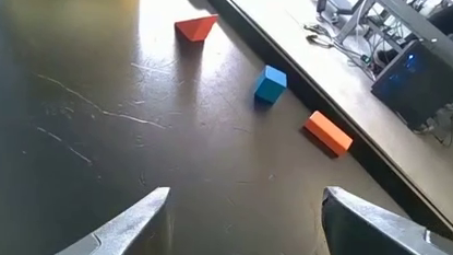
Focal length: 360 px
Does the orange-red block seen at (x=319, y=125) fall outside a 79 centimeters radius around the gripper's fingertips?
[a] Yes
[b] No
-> b
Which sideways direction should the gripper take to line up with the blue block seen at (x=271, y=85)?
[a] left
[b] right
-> b
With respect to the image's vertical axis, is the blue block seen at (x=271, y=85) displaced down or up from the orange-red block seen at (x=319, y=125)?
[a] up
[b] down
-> a
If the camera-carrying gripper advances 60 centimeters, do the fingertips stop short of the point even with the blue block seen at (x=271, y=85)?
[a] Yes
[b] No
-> b
